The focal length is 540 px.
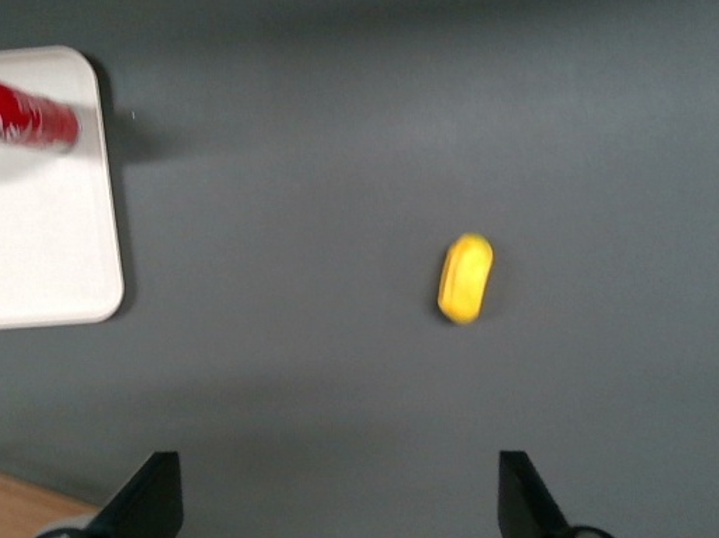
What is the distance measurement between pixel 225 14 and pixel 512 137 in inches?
11.90

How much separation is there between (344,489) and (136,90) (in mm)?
460

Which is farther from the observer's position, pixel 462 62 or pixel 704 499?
pixel 704 499

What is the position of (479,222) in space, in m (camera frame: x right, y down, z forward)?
(0.119, -0.046, 0.538)

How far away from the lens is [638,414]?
0.556 meters

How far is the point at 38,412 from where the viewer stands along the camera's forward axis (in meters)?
0.566

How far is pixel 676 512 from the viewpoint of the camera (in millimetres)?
566

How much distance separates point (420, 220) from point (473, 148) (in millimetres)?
87

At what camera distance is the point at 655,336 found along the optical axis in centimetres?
54.7

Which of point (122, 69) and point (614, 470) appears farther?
point (614, 470)

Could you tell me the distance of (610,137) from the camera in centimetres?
52.7

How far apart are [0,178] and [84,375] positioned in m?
0.215

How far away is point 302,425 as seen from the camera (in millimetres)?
562

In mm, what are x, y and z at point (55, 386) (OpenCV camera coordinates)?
(-319, 123, 563)

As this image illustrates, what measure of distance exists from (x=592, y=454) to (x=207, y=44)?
0.573m

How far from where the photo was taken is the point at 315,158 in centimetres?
53.4

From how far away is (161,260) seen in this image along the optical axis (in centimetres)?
54.7

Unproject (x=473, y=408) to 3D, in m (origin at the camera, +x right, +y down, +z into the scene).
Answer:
(0.119, 0.146, 0.558)

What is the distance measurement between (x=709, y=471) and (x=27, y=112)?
745mm

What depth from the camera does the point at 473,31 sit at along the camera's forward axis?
1.704 ft
